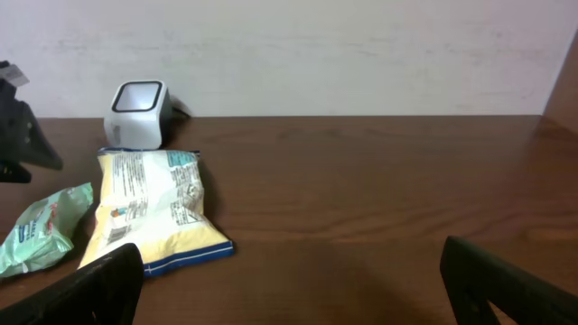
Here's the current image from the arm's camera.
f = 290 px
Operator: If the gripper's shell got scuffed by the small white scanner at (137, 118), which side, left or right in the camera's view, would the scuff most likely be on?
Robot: left
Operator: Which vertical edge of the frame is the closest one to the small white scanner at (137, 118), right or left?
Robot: left
